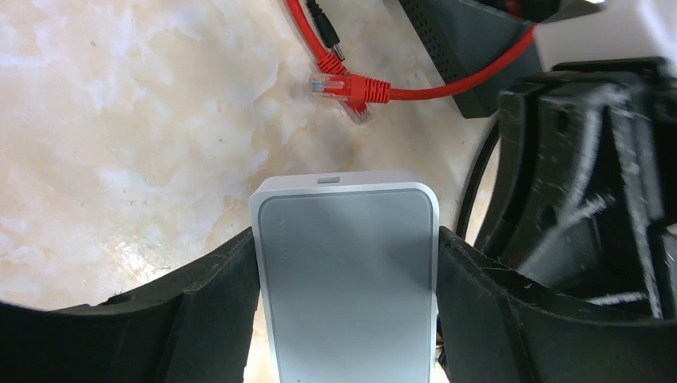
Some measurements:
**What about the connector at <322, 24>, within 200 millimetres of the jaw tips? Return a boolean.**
True

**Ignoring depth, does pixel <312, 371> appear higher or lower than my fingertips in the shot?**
Lower

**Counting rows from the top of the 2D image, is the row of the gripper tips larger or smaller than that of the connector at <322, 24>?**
Larger

